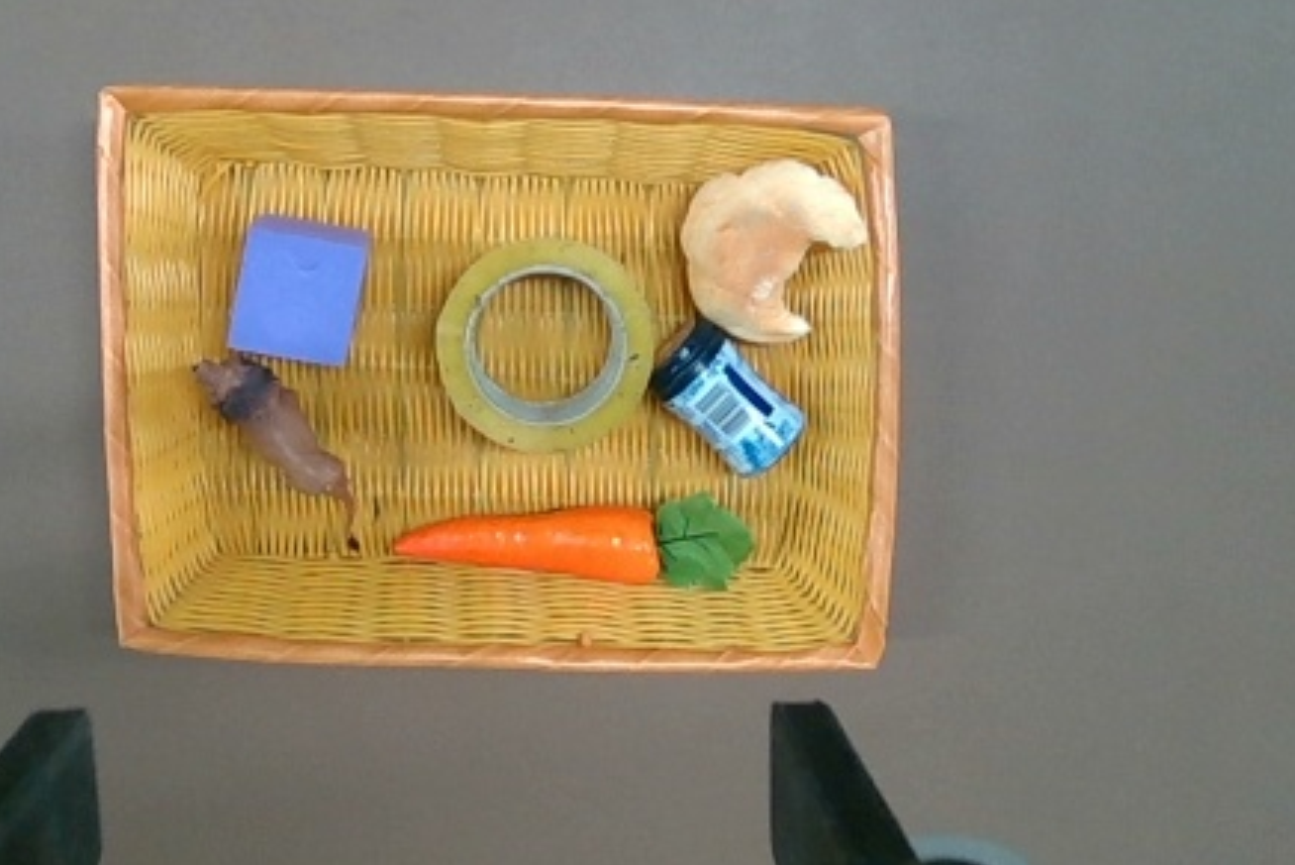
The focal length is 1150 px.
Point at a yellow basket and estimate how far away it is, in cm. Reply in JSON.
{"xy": [239, 566], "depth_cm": 62.6}
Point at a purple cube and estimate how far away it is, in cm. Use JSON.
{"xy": [304, 269], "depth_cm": 56.7}
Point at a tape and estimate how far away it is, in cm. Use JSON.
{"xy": [542, 426], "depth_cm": 60.9}
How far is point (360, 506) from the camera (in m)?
0.636
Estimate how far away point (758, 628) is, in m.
0.607
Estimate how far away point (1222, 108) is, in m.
0.635
